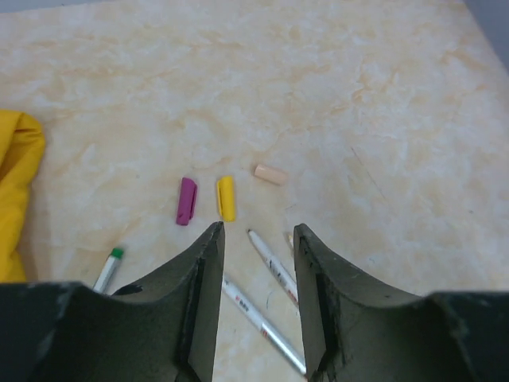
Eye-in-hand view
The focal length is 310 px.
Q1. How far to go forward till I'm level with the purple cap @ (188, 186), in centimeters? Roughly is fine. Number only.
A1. 10

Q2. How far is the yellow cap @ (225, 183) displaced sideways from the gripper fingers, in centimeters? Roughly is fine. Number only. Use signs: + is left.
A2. +3

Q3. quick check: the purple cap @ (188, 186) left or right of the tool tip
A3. left

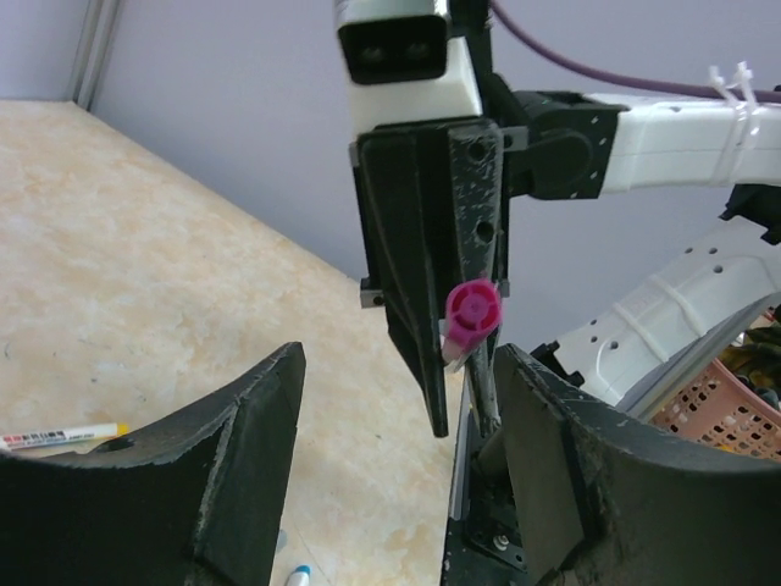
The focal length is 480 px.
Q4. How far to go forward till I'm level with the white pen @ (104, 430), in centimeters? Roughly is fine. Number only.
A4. 5

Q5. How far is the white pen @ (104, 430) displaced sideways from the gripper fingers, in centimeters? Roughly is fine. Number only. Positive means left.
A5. +20

